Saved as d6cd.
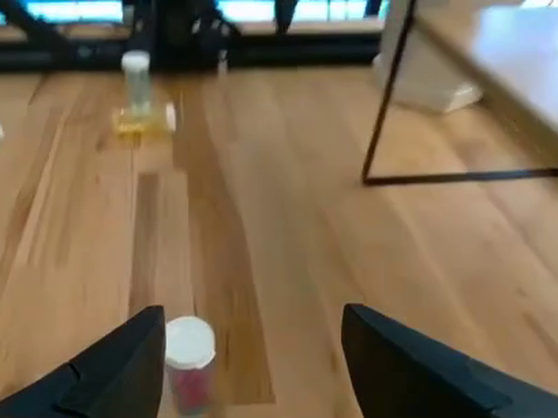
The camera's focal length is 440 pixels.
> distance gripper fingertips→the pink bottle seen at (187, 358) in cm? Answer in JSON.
{"estimate_cm": 10.3}
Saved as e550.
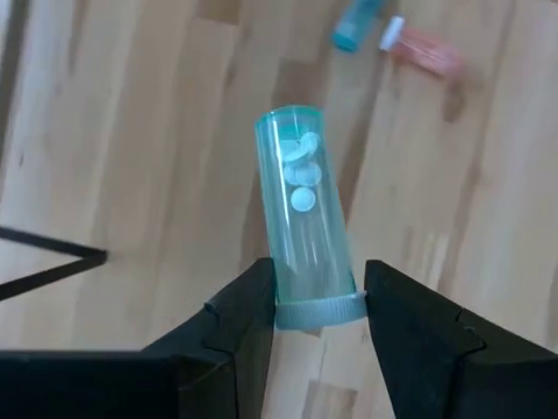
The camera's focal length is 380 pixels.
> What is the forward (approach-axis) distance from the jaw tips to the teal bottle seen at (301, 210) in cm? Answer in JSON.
{"estimate_cm": 0.8}
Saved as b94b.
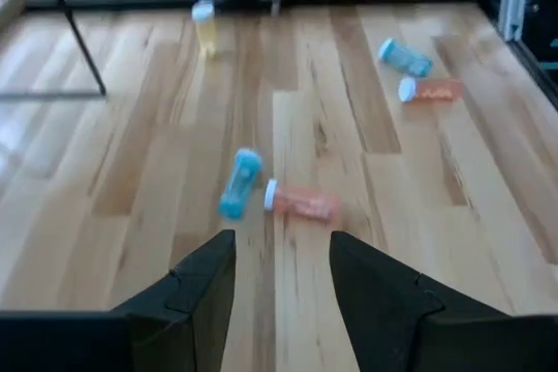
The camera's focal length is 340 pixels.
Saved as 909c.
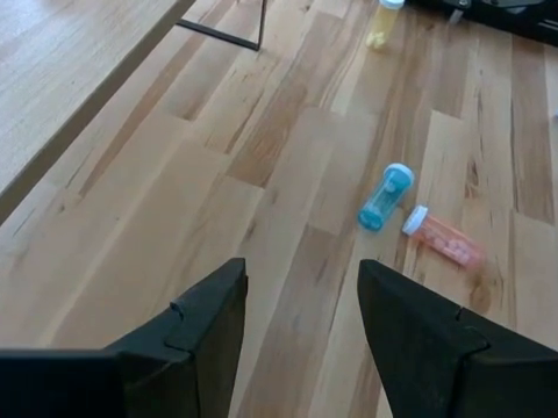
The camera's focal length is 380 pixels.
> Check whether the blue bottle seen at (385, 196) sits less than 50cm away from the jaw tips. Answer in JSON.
{"estimate": true}
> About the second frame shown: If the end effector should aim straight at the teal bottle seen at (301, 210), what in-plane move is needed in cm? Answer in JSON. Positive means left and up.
{"left_cm": 0.7, "up_cm": 1.8}
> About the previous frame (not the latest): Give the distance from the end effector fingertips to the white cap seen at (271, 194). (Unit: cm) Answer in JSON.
{"estimate_cm": 18.1}
